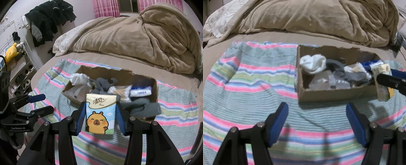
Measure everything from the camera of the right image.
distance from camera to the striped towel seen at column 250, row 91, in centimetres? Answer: 23.0 centimetres.
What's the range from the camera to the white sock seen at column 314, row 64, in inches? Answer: 7.2 inches.
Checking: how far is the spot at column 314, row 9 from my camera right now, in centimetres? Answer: 37.3 centimetres.
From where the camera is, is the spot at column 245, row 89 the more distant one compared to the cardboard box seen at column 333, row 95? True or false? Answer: True.
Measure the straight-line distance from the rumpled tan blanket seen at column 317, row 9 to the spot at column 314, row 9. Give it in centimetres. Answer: 1.4 centimetres.
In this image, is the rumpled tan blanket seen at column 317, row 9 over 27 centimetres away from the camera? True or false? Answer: True.
